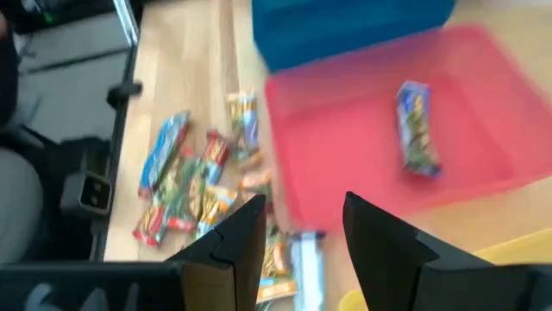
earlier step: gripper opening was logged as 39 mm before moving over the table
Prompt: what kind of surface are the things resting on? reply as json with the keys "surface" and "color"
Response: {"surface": "wood-look tabletop", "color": "light tan"}

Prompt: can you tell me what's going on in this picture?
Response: a dark two-fingered gripper is over a light wood-look table with a pile of colorful wrapped bars on it, next to a pinkish-red bin with one wrapped bar inside and a blue container behind it.

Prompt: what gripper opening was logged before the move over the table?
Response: 39 mm

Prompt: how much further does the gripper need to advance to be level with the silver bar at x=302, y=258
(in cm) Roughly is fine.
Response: 13 centimeters.

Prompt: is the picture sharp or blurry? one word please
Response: blurry

